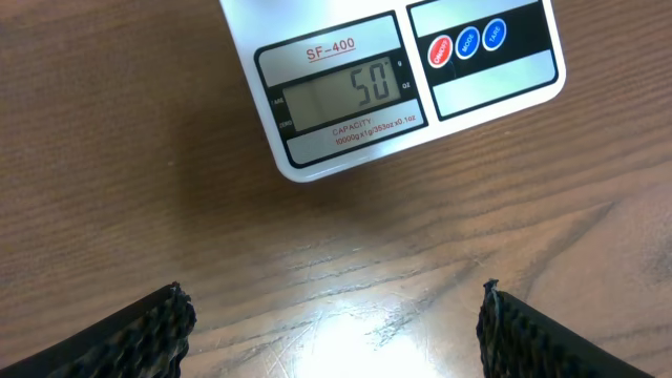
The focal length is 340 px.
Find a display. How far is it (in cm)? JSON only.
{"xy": [358, 88], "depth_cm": 15.4}
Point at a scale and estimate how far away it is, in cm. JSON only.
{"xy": [379, 75], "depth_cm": 15.5}
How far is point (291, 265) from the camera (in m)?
0.165
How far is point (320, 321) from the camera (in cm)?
16.6
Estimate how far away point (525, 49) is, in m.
0.164
